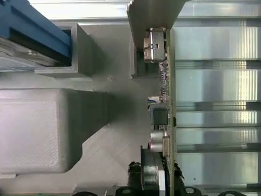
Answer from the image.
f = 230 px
### Range to pixel (231, 47)?
approx. 21.4 cm

### Quick one: depth of pixel (248, 60)?
approx. 21.3 cm

### Find the real distance, not the image one, between pixel (231, 47) and pixel (248, 60).
approx. 2.0 cm

### So which is further, pixel (207, 24) or pixel (1, 104)?
pixel (207, 24)

